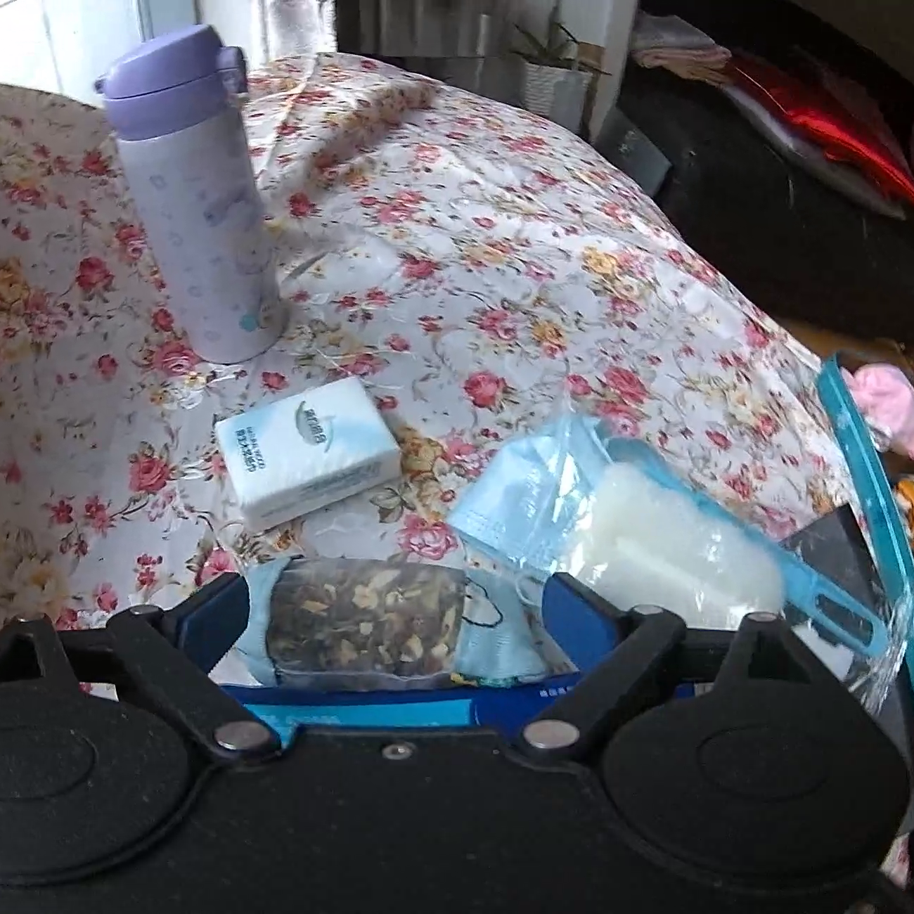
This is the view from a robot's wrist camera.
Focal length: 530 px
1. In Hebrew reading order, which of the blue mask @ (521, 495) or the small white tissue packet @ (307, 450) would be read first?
the blue mask
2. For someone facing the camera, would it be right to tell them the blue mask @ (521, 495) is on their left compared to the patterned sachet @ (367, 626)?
yes
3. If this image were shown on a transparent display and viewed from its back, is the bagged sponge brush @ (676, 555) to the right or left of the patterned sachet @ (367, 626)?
left
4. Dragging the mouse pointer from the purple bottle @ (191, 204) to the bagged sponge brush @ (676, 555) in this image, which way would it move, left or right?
right
